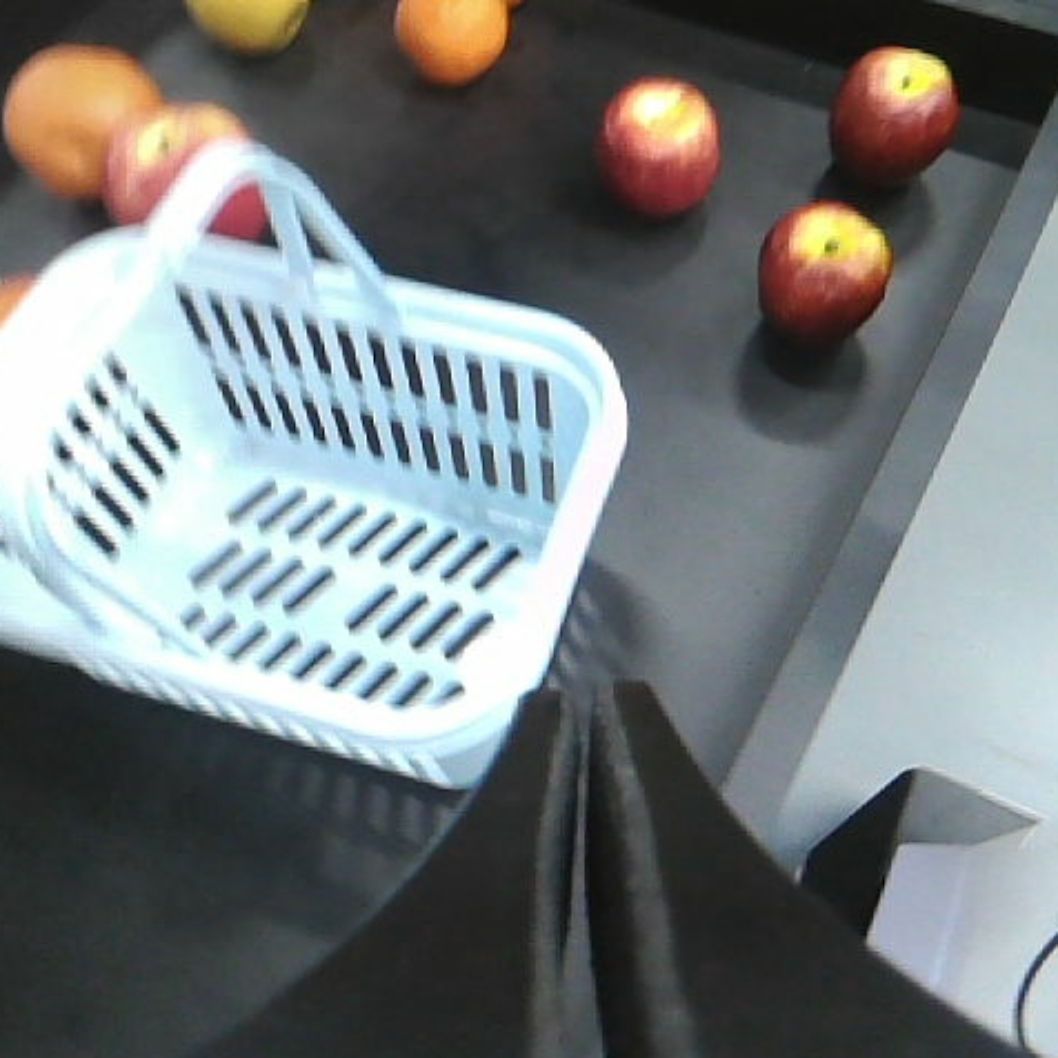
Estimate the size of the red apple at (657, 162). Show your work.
Actual size ~ 8.4 cm
Opposite edges: (657, 76), (657, 216)
Size in the image = 216 - 76 = 140 px
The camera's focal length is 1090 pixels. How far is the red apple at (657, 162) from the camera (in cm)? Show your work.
Distance = focal length * actual size / size in the image = 1090 * 8.4 / 140 = 65.4 cm
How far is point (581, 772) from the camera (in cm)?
10.2
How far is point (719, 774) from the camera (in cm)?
52.2
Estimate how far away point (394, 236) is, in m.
0.710
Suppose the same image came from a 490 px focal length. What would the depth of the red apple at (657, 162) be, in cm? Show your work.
Distance = focal length * actual size / size in the image = 490 * 8.4 / 140 = 29.4 cm
